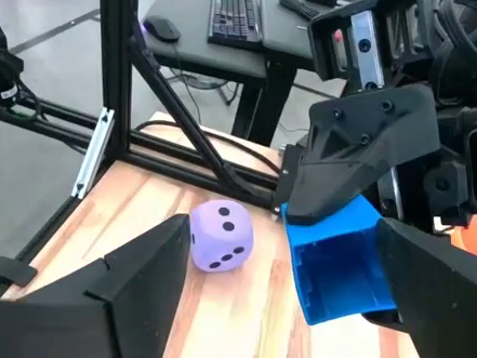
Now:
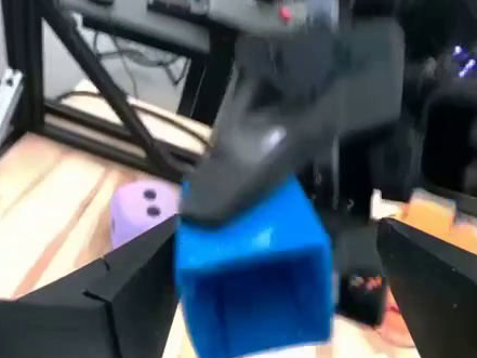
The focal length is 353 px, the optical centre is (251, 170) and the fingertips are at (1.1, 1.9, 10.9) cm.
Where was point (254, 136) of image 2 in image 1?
[330, 168]
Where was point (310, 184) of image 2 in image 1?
[377, 203]
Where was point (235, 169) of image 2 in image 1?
[320, 187]
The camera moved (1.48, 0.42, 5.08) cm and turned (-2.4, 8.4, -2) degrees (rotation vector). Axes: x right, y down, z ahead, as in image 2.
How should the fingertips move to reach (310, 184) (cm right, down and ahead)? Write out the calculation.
Match in image 1: (377, 203)
Lens distortion: small, but the point shifts too little to triangulate reliably
Depth ≈ 15.7 cm
Right of the camera = (x - centre x) · depth / focal length = (310 - 251) · 15.7 / 353 = 2.6 cm
Down from the camera = (y - centre y) · depth / focal length = (184 - 170) · 15.7 / 353 = 0.6 cm
From the fingertips = (right, down, depth) - fingertips = (2.6, 0.6, 15.7) - (1.1, 1.9, 10.9) = (1.5, -1.3, 4.8) cm
Between the fingers? no
